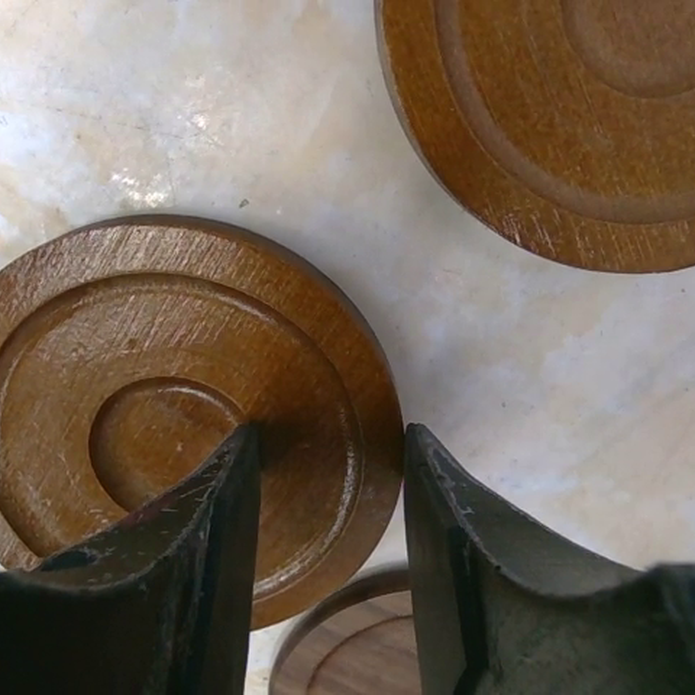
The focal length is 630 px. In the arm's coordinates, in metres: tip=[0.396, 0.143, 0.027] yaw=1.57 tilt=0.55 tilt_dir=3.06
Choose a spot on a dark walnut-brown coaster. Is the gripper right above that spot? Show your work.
Dark walnut-brown coaster: pixel (634, 129)
Going straight down, the gripper lands at: (335, 438)
Gap right in the image ≈ 0.061 m
Gap up in the image ≈ 0.070 m
Image right, in the arm's axes = (cos(yaw), sin(yaw)) = (cos(1.57), sin(1.57)) = (0.001, 1.000)
Image up, in the arm's axes = (-sin(yaw), cos(yaw)) = (-1.000, 0.001)
Move = gap right × image right + gap up × image up = 0.061 × (0.001, 1.000) + 0.070 × (-1.000, 0.001) = (-0.070, 0.061) m
Goal = tip + move = (0.396, 0.143) + (-0.070, 0.061) = (0.326, 0.204) m
Length of the move = √((-0.070)² + 0.061²) = 0.093 m
Lined up (within 0.02 m)? 0.093 ≥ 0.02, so no
